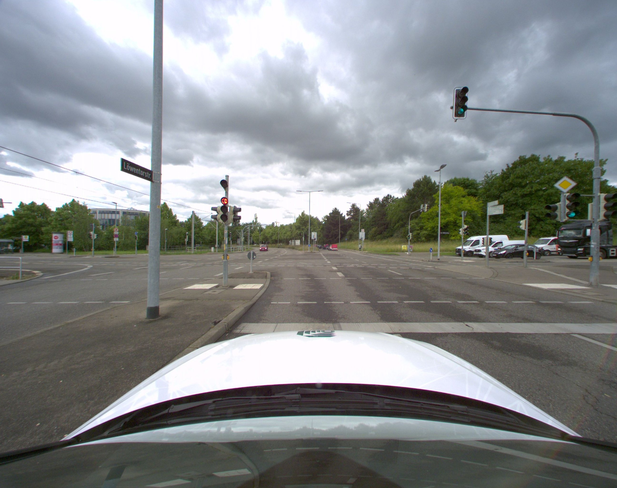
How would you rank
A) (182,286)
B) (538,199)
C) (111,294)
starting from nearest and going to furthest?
(111,294) → (182,286) → (538,199)

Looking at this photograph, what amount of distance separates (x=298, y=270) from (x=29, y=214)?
74673 millimetres

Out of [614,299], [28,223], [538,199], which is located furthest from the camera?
[28,223]

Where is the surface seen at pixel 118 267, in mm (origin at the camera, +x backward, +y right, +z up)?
(-16260, -13670, -1743)

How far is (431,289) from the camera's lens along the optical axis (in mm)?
7488

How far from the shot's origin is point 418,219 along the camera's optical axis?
160 feet

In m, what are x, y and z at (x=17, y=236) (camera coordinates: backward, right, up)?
(-51.64, -65.97, 1.24)

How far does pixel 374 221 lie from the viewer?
7498 centimetres

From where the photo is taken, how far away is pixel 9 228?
164 feet

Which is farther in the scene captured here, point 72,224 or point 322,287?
point 72,224

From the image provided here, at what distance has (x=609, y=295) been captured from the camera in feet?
21.2

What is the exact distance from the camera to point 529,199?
137 ft

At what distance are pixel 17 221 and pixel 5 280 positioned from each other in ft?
213

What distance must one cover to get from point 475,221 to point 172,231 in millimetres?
63893

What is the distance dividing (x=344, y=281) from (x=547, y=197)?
51385 mm

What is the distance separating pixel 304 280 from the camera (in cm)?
971

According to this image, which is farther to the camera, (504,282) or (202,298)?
(504,282)

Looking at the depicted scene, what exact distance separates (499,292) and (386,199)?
67.1 metres

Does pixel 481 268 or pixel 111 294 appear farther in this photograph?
pixel 481 268

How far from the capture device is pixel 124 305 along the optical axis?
5382 millimetres

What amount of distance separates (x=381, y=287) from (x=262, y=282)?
14.4 ft

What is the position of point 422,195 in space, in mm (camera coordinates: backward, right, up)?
(-52073, 24794, 10363)

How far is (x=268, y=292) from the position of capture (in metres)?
7.22
